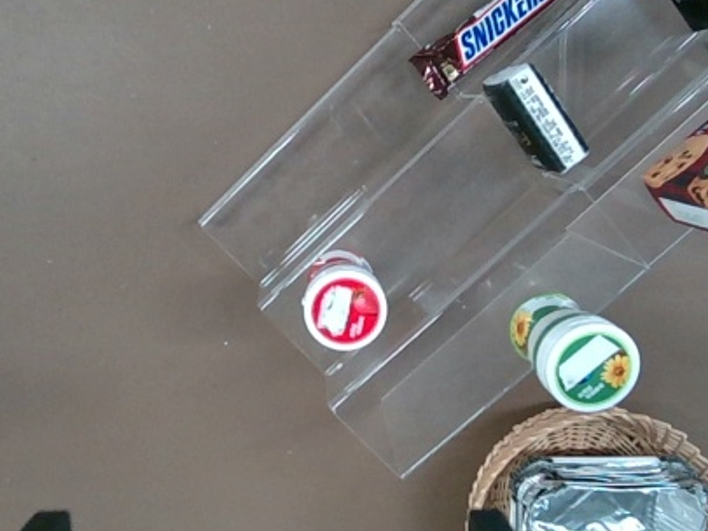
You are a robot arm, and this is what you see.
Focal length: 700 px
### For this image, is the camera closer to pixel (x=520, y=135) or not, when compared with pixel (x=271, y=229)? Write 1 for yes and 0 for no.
1

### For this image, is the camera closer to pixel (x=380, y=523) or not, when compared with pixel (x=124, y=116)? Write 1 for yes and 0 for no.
0

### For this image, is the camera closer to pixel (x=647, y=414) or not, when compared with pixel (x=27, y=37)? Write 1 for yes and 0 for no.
0

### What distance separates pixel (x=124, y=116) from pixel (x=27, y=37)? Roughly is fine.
Approximately 9 cm

